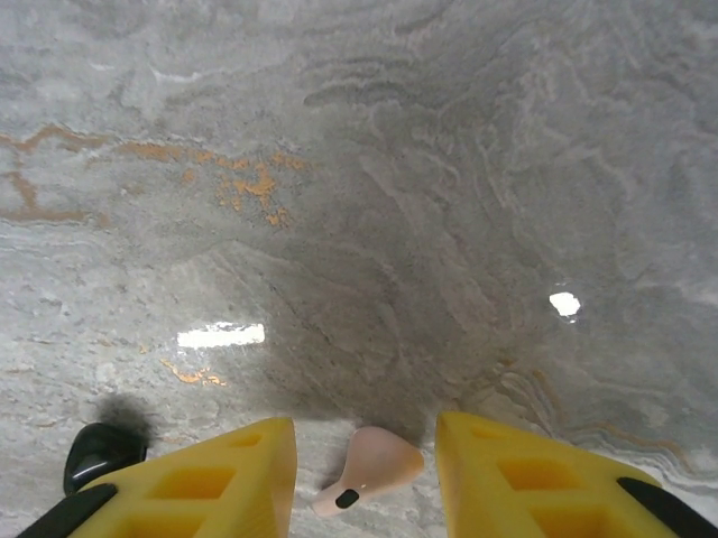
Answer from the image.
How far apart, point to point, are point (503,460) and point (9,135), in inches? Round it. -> 4 inches
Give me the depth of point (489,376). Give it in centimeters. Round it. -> 9 centimeters
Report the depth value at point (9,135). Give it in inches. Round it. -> 3 inches
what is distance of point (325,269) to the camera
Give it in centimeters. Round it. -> 9 centimeters
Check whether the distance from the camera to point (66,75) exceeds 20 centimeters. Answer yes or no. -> no
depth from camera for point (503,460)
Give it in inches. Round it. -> 3 inches
